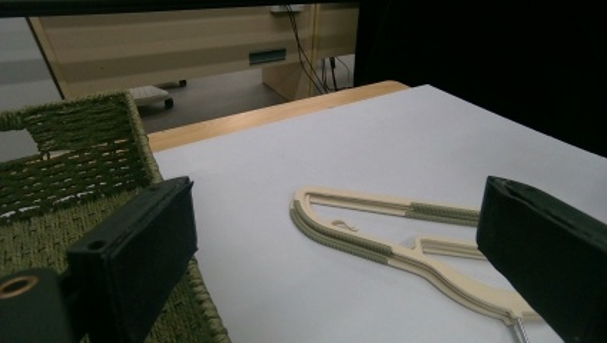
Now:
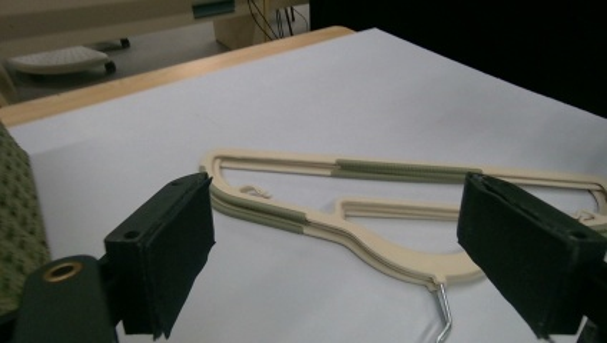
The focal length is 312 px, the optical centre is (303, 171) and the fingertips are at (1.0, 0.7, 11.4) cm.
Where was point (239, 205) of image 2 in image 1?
[331, 235]
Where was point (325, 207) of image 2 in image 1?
[404, 243]
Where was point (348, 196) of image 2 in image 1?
[424, 235]
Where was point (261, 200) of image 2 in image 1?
[350, 233]
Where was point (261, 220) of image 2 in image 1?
[350, 250]
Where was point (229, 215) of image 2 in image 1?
[323, 243]
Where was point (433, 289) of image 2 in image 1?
[509, 324]
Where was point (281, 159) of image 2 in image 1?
[361, 198]
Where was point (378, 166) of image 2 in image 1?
[448, 210]
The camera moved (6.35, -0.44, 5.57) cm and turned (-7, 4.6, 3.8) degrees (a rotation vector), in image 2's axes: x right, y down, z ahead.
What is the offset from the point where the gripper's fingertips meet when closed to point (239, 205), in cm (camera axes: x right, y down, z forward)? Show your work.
Same point in image 1: (331, 235)
Lens distortion: small
With the camera's turn undone = (331, 235) rotated by (7, -4.6, -3.8) degrees = (308, 195)
Disparity in x = 308 - 239 = 69 px
Pixels from centre = 308 - 303 = 5 px
Depth = (focal length * move right - pixels from centre * move ahead) / disparity = (312 * 6.35 - 5 * 5.57) / 69 = (1981.2 - 27.85) / 69 = 1953.35 / 69 = 28.3 cm
Right of the camera = (x - centre x) * depth / focal length = (239 - 303) * 28.3 / 312 = -5.8 cm
Down from the camera = (y - centre y) * depth / focal length = (205 - 171) * 28.3 / 312 = 3.1 cm
From the fingertips = (right, down, depth) - fingertips = (-5.8, 3.1, 28.3) - (1.0, 0.7, 11.4) = (-6.8, 2.4, 16.9) cm
Would the fingertips close on that exact spot? no
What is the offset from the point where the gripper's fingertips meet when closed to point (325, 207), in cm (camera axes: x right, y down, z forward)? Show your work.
Same point in image 1: (404, 243)
Lens distortion: small
With the camera's turn undone = (404, 243) rotated by (7, -4.6, -3.8) degrees = (378, 197)
Disparity in x = 378 - 325 = 53 px
Pixels from centre = 378 - 303 = 75 px
Depth = (focal length * move right - pixels from centre * move ahead) / disparity = (312 * 6.35 - 75 * 5.57) / 53 = (1981.2 - 417.75) / 53 = 1563.45 / 53 = 29.5 cm
Right of the camera = (x - centre x) * depth / focal length = (325 - 303) * 29.5 / 312 = 2.1 cm
Down from the camera = (y - centre y) * depth / focal length = (207 - 171) * 29.5 / 312 = 3.4 cm
From the fingertips = (right, down, depth) - fingertips = (2.1, 3.4, 29.5) - (1.0, 0.7, 11.4) = (1.1, 2.7, 18.1) cm
Would the fingertips close on that exact spot? no
